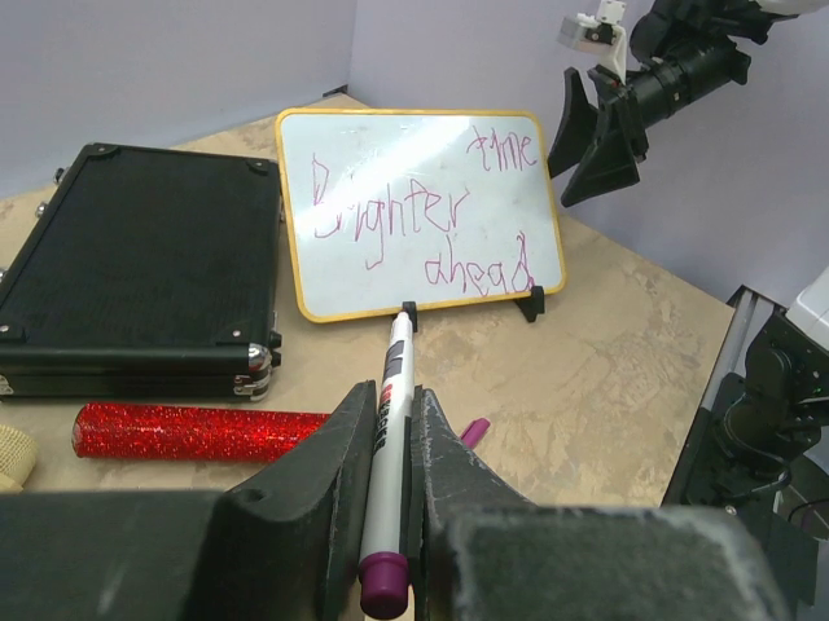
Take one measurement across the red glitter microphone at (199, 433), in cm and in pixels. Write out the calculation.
Physical size: about 3.7 cm
Edge pixels: (198, 460), (200, 408)
Apparent size = sqrt((200 - 198)^2 + (460 - 408)^2) = 52 px
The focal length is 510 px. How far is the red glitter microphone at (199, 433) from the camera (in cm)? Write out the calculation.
Distance from the camera = focal length * physical size / apparent size = 510 * 3.7 / 52 = 36.3 cm
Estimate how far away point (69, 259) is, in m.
0.413
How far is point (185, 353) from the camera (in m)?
0.374
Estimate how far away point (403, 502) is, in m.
0.102
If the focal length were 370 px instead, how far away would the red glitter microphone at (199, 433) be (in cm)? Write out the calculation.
Distance from the camera = focal length * physical size / apparent size = 370 * 3.7 / 52 = 26.3 cm
